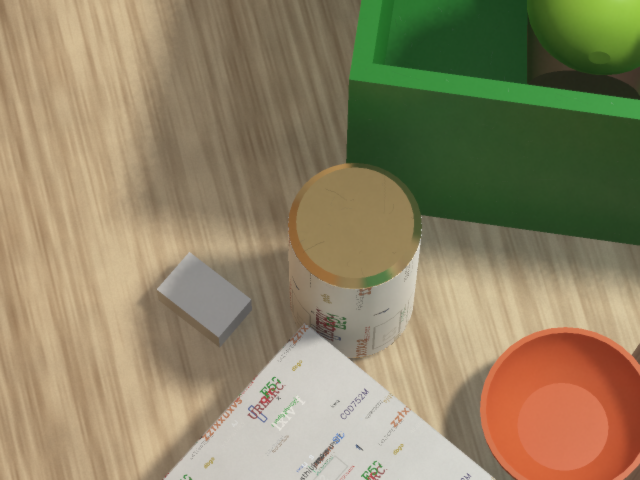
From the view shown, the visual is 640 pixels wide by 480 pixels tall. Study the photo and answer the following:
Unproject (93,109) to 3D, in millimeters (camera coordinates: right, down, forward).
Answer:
(-124, -72, 1432)

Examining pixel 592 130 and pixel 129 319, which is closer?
pixel 592 130

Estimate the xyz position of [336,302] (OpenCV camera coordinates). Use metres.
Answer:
(0.008, 0.031, 1.296)

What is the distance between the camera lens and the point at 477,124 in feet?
4.206

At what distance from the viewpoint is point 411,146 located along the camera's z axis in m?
1.321

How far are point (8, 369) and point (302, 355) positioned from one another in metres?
0.164

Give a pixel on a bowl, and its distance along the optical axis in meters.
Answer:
[563,407], 1.370 meters

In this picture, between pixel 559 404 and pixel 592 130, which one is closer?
pixel 592 130

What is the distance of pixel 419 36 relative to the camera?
4.738 feet

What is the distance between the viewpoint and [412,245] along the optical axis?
127.7 cm

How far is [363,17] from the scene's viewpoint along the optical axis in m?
1.265

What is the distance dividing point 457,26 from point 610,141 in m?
0.195

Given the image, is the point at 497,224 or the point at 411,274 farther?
the point at 497,224

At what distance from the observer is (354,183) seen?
4.222 feet

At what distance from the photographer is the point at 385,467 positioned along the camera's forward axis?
1311 millimetres

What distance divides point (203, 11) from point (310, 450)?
278 mm

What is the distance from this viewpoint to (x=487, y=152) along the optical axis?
1.314m

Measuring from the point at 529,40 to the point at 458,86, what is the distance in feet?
0.487

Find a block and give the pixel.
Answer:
(204, 299)
